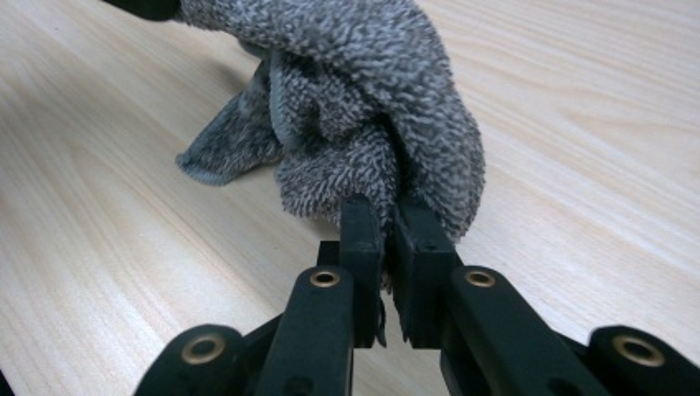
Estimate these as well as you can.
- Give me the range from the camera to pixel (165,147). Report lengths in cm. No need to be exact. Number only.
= 18
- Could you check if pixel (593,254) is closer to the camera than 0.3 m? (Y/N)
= Y
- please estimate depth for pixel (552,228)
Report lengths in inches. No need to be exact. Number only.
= 6
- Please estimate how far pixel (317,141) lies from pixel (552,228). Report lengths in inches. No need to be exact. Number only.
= 4
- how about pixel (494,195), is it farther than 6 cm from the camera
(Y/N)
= Y
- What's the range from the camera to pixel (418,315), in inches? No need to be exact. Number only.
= 3
